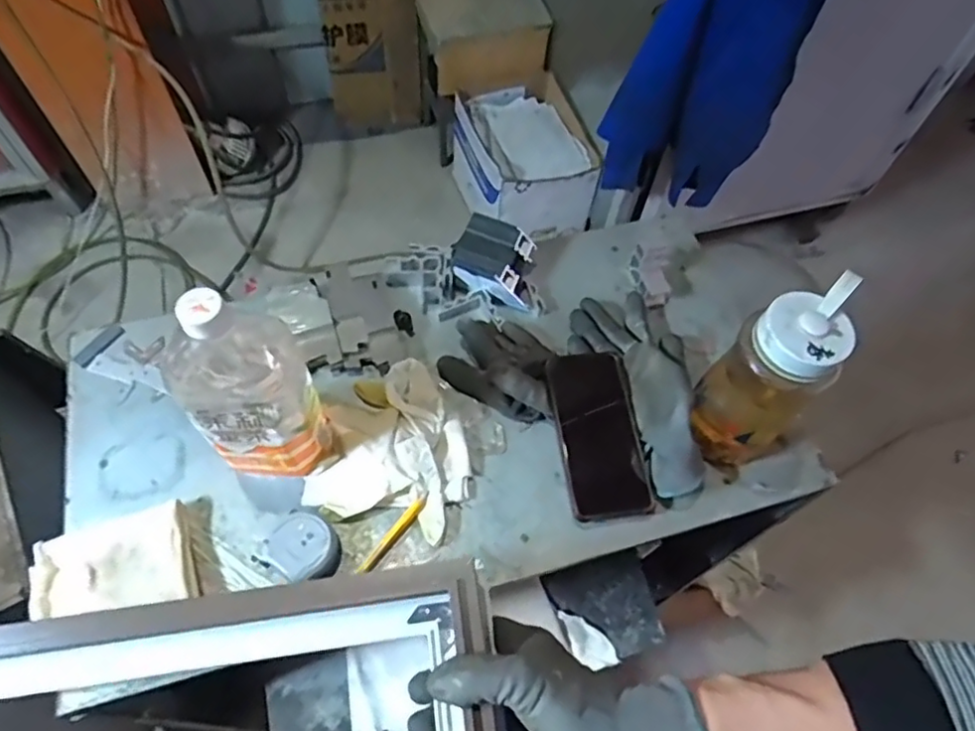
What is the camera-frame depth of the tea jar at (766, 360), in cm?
54.1
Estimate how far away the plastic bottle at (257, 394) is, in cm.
50.0
